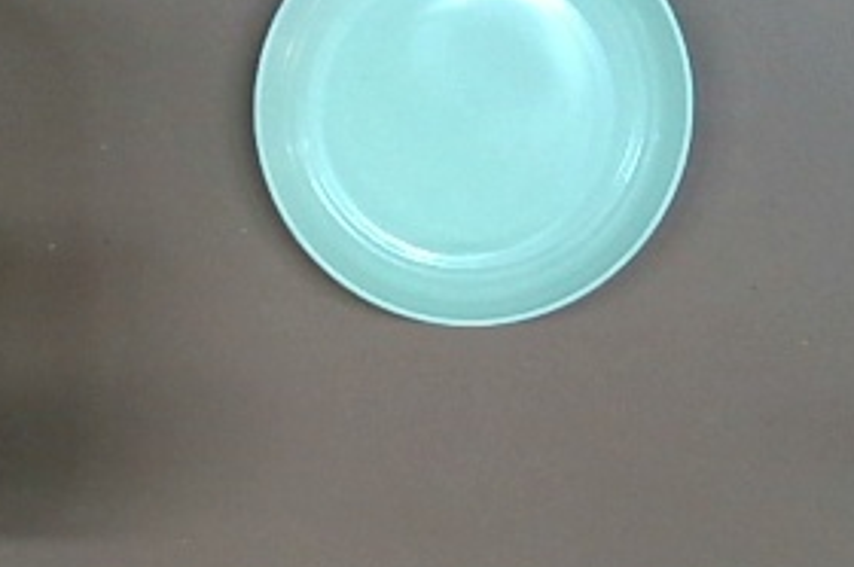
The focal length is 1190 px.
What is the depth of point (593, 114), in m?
0.548
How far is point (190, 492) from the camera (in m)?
0.582
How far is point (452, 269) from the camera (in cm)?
55.6
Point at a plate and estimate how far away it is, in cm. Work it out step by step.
Pixel: (474, 92)
Endpoints: (254, 108), (690, 108)
Size in pixels = 690 - 254 = 436 px
True size ~ 19.8 cm
Depth = focal length * true size / size in pixels = 1190 * 19.8 / 436 = 54.0 cm
